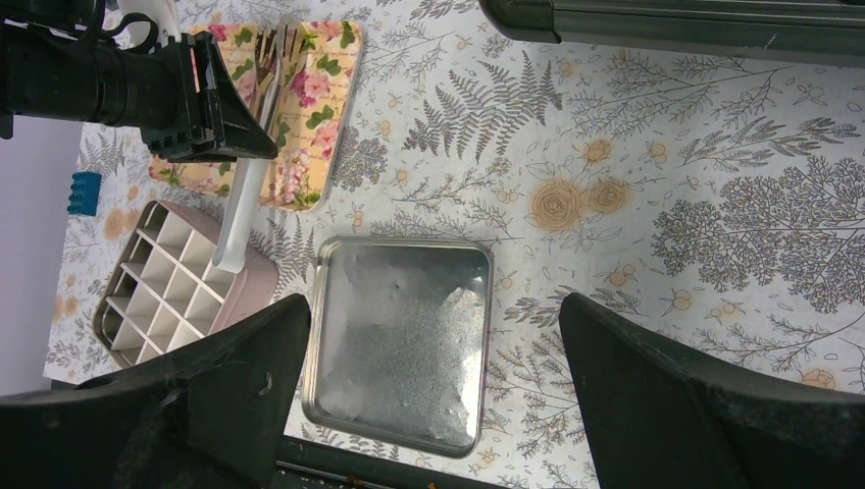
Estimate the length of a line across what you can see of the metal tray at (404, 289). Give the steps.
Actual size ≈ 18.9 cm
Opposite edges: (388, 442), (406, 240)
Apparent size = sqrt((406 - 388)^2 + (442 - 240)^2) = 203 px
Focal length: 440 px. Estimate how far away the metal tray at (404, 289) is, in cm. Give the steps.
Distance = focal length * actual size / apparent size = 440 * 18.9 / 203 = 41.0 cm
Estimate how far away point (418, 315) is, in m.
0.410
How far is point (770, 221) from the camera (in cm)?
31.0
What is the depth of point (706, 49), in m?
0.207
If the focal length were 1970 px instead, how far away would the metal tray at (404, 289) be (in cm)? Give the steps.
Distance = focal length * actual size / apparent size = 1970 * 18.9 / 203 = 183.4 cm
